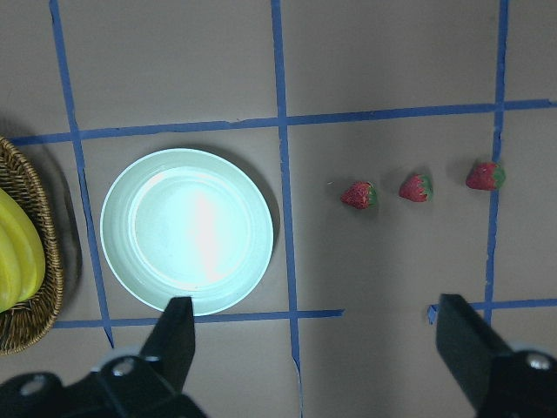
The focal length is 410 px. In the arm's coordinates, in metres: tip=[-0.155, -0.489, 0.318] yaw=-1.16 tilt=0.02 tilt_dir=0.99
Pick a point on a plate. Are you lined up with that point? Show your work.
Plate: pixel (186, 225)
Going straight down, the gripper lands at: (304, 188)
Offset right in the image ~ -0.138 m
Offset up in the image ~ -0.040 m
Image right, in the arm's axes = (cos(yaw), sin(yaw)) = (cos(-1.16), sin(-1.16)) = (0.399, -0.917)
Image up, in the arm's axes = (-sin(yaw), cos(yaw)) = (0.917, 0.399)
Move = offset right * image right + offset up * image up = -0.138 * (0.399, -0.917) + (-0.040) * (0.917, 0.399) = (-0.092, 0.111) m
Goal = tip + move = (-0.155, -0.489) + (-0.092, 0.111) = (-0.247, -0.378) m
Length of the move = sqrt((-0.092)**2 + 0.111**2) = 0.144 m
Lined up (within 0.02 m)? 0.144 >= 0.02, so no
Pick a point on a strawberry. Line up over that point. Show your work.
Strawberry: pixel (360, 196)
Going straight down, the gripper lands at: (304, 188)
Offset right in the image ~ 0.060 m
Offset up in the image ~ -0.004 m
Image right, in the arm's axes = (cos(yaw), sin(yaw)) = (cos(-1.16), sin(-1.16)) = (0.399, -0.917)
Image up, in the arm's axes = (-sin(yaw), cos(yaw)) = (0.917, 0.399)
Move = offset right * image right + offset up * image up = 0.060 * (0.399, -0.917) + (-0.004) * (0.917, 0.399) = (0.020, -0.057) m
Goal = tip + move = (-0.155, -0.489) + (0.020, -0.057) = (-0.135, -0.546) m
Length of the move = sqrt(0.020**2 + (-0.057)**2) = 0.060 m
Already lined up (within 0.02 m)? 0.060 >= 0.02, so no
